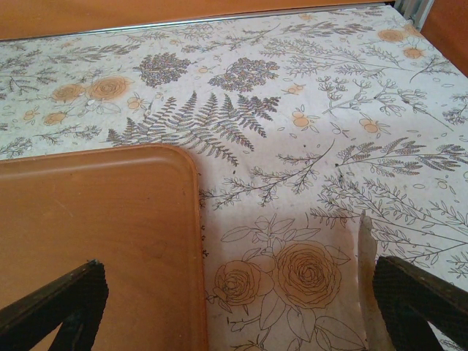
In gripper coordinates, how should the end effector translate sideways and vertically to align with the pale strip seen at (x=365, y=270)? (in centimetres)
Right 7.3 centimetres; down 4.8 centimetres.
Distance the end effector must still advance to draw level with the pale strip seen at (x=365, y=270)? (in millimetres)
50 millimetres.
